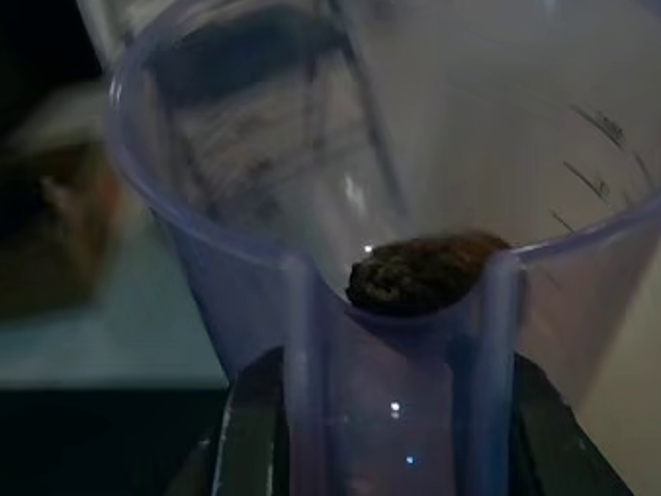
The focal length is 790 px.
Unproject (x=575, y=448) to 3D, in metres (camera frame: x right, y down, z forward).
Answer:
(0.023, 0.019, 0.076)

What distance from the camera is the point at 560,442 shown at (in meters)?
0.08

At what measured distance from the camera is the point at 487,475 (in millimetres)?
79

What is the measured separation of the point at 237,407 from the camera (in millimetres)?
80

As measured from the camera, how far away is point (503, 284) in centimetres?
8.7

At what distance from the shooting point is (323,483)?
85 mm

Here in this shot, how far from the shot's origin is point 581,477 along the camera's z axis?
73mm

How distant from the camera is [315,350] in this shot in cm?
8.6

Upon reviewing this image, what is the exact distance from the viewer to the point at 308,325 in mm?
88

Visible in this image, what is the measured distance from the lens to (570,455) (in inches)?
2.96
